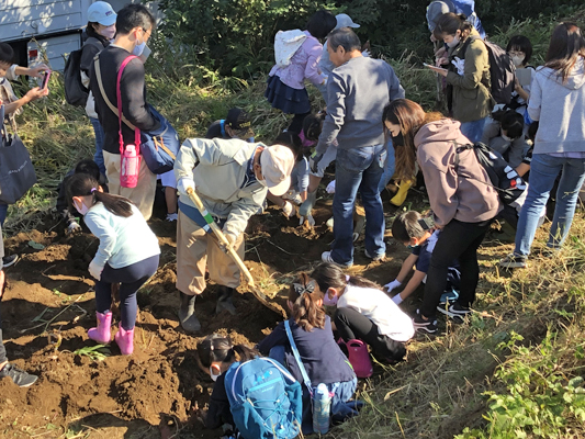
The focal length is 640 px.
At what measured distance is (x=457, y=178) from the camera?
13.9 ft

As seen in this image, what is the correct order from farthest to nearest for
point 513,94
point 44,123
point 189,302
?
point 44,123, point 513,94, point 189,302

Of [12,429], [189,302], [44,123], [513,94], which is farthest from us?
[44,123]

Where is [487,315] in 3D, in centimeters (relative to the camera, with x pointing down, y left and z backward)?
(65, -132, -434)

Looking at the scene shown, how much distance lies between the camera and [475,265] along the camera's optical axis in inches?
183

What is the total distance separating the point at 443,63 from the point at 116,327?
3754 millimetres

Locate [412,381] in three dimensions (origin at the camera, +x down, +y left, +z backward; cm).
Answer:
(103, -76, -408)

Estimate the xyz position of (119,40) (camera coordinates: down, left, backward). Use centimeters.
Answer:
(-132, 127, -475)

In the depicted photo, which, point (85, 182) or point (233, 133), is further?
point (233, 133)

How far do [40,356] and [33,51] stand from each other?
621cm

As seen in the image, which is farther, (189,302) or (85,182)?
(189,302)

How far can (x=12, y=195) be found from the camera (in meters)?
4.91

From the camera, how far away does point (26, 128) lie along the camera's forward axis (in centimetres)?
766

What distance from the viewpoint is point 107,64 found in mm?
4688

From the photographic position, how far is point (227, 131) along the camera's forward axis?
5426 millimetres

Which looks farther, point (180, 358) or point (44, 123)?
point (44, 123)

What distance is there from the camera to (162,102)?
8.27 m

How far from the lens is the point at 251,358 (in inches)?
149

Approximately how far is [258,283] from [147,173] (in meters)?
1.30

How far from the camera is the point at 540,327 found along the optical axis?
3.90m

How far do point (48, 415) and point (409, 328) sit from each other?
2.41 metres

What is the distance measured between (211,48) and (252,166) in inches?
204

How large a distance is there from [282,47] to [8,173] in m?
2.78
